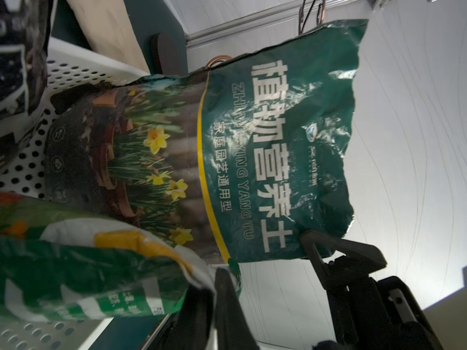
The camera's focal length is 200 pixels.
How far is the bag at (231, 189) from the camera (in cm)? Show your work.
Real span ≈ 18.8 cm
Edges: (196, 71), (253, 261)
Span in the image = sqrt((253 - 196)^2 + (261 - 71)^2) = 198 px
Depth = focal length * real span / span in the image = 200 * 18.8 / 198 = 19.0 cm
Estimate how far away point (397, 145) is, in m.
0.532
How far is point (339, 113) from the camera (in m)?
0.185
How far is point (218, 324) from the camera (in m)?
0.062
